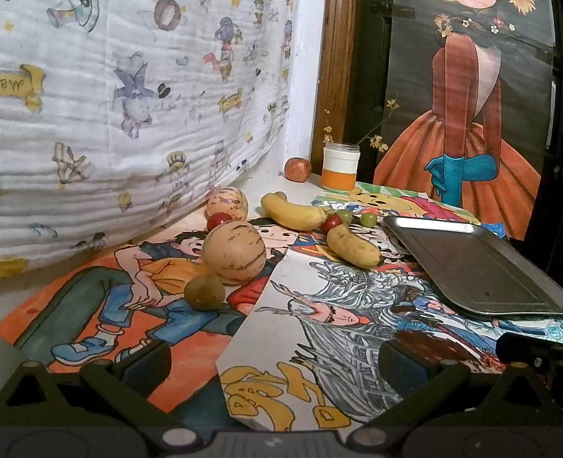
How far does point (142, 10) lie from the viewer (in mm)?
208

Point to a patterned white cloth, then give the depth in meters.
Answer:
(75, 92), 0.177 meters

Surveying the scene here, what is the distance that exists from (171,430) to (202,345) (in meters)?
0.133

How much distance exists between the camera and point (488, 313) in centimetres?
25.2

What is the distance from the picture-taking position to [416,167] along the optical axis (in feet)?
3.132

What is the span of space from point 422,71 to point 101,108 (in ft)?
3.140

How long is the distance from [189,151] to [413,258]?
29.2cm

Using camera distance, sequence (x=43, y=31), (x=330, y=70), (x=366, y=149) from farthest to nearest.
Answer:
(x=366, y=149)
(x=330, y=70)
(x=43, y=31)

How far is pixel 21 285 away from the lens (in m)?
0.175

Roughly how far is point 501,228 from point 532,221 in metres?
0.596

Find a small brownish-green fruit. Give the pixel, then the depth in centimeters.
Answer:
[205, 292], 21.5 centimeters

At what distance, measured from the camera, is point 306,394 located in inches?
5.67

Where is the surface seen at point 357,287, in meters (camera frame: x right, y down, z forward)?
(0.068, 0.052, 0.283)

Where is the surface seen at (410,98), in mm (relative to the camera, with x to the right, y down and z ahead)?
(396, -412, 896)

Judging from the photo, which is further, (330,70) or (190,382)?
(330,70)

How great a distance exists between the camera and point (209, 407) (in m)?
0.136

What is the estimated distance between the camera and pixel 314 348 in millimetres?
190

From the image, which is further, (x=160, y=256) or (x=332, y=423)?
(x=160, y=256)

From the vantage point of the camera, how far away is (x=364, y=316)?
0.785ft
